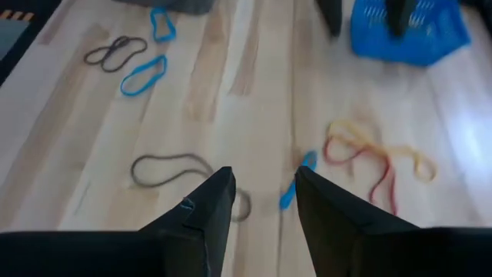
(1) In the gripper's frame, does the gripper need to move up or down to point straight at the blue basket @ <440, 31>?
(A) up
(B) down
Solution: (A) up
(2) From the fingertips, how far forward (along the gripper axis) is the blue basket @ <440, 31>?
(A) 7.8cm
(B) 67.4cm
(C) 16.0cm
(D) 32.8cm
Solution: (D) 32.8cm
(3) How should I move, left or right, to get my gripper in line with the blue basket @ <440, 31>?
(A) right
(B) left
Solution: (A) right
